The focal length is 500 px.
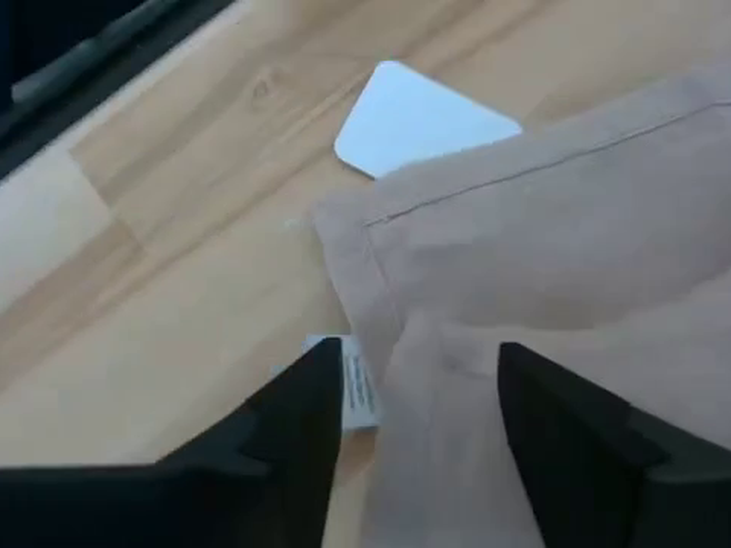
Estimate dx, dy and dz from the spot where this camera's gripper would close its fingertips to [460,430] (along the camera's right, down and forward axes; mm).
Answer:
(12, 22, 18)

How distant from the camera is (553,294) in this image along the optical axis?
13.3 centimetres

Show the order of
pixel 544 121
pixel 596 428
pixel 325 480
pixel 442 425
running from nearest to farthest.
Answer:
pixel 596 428
pixel 325 480
pixel 442 425
pixel 544 121

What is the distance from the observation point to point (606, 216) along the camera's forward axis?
13.7 cm

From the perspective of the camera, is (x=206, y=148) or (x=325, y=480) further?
(x=206, y=148)

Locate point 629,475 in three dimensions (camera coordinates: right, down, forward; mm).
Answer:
(33, 25, 60)

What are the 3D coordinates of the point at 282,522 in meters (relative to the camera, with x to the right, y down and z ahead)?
(-0.010, 0.031, 0.060)

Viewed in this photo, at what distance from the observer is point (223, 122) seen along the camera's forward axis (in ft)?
0.512

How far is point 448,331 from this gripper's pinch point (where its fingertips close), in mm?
26

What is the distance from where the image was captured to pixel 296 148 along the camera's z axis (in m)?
0.152

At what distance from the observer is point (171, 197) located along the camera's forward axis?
152mm

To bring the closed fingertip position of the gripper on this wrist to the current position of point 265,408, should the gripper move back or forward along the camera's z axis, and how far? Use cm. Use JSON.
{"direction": "back", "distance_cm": 3.8}

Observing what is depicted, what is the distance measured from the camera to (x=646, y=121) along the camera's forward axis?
143mm

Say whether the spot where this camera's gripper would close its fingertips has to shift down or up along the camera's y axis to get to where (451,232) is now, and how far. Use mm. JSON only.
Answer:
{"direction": "up", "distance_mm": 31}

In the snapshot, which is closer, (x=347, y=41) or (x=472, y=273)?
(x=472, y=273)

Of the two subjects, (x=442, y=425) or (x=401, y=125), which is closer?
(x=442, y=425)

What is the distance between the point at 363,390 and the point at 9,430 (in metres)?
0.102

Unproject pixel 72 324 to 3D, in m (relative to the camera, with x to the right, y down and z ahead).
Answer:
(-0.086, 0.015, 0.146)

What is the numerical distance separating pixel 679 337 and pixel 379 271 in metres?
0.081

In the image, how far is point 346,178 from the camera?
149 mm

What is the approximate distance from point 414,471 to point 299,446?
6.9cm

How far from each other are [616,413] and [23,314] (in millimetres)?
159

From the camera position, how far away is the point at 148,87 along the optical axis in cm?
16.1

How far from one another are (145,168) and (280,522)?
0.421 feet

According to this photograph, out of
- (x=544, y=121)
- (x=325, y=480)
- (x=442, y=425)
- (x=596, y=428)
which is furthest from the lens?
(x=544, y=121)

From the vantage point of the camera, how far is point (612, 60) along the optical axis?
0.150 metres

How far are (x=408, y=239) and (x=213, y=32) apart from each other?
0.097m
